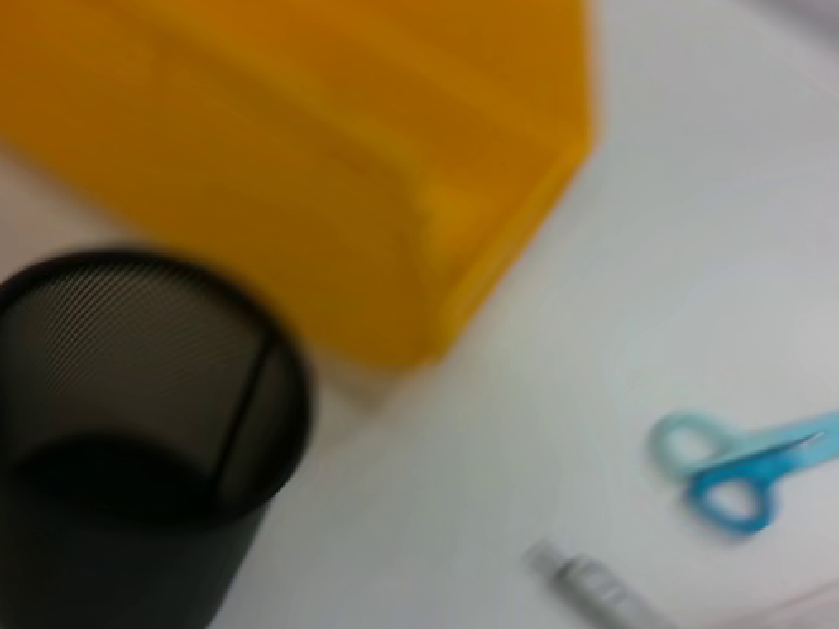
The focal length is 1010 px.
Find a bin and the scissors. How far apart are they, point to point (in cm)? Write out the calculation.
Bin: at (277, 126), depth ≈ 31.1 cm
Scissors: at (740, 464), depth ≈ 39.9 cm
Difference across the image ≈ 21.3 cm
Depth difference = 39.9 - 31.1 = 8.8 cm
Distance = sqrt(difference across the image^2 + depth difference^2) = sqrt(21.3^2 + 8.8^2) = 23.0 cm
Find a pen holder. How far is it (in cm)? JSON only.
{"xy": [128, 457], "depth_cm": 32.8}
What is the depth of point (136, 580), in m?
0.246
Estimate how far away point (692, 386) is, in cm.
42.7
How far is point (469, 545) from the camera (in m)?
0.354
